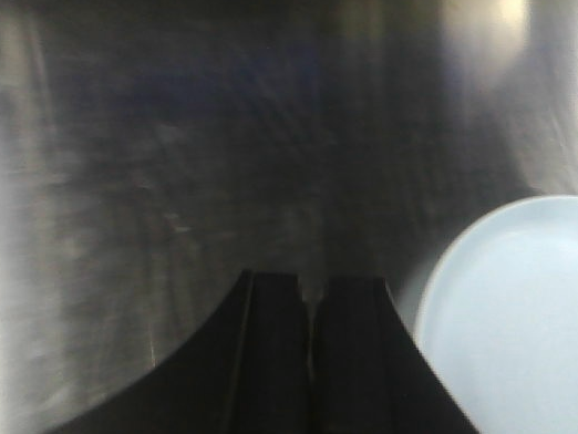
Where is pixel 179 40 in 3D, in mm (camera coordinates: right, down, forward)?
(-54, -87, 266)

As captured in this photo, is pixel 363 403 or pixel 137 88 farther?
pixel 137 88

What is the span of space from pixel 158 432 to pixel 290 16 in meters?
0.252

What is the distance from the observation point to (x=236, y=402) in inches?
3.05

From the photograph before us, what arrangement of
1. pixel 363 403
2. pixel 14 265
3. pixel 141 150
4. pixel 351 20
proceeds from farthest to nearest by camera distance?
pixel 351 20 > pixel 141 150 > pixel 14 265 > pixel 363 403

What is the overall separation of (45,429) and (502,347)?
18.7 cm

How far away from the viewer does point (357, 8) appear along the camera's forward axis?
0.948 ft

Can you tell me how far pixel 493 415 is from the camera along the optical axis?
8.80 inches

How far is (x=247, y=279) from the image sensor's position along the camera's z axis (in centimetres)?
11.1

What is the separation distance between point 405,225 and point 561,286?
75 millimetres

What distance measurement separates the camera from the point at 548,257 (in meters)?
0.249

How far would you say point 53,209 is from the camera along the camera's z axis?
228 mm

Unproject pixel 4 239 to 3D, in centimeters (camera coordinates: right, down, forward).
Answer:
(-11.3, 0.9, 22.1)

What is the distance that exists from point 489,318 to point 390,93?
4.64 inches

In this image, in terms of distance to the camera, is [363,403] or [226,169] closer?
[363,403]

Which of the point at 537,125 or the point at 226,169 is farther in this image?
the point at 537,125

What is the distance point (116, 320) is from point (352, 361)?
0.496ft

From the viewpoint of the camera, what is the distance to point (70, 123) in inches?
9.55

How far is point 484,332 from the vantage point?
233 millimetres

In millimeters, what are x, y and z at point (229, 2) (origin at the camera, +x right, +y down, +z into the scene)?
(-31, -111, 279)

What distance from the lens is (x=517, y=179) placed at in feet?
0.903

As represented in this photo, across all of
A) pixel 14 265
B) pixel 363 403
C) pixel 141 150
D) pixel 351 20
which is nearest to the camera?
pixel 363 403

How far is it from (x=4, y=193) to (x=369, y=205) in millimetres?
155
